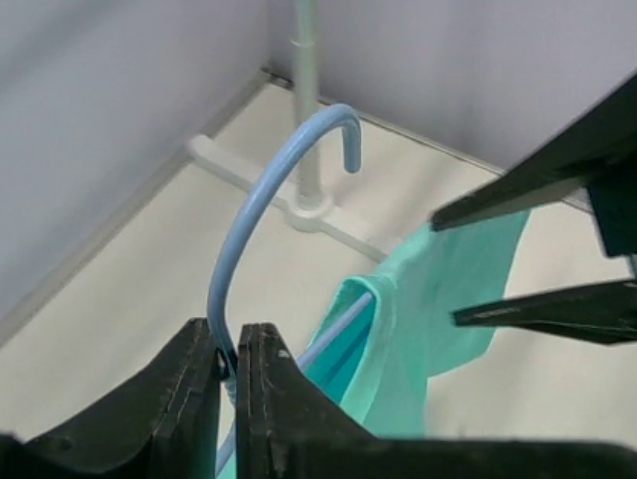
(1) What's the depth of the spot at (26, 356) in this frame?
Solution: 61.6 centimetres.
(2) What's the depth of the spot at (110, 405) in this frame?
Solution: 8.6 centimetres.
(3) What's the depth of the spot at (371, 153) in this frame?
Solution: 80.4 centimetres.
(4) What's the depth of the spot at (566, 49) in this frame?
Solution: 68.4 centimetres.
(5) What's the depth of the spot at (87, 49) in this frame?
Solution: 60.4 centimetres.
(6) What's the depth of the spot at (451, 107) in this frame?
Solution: 81.7 centimetres.
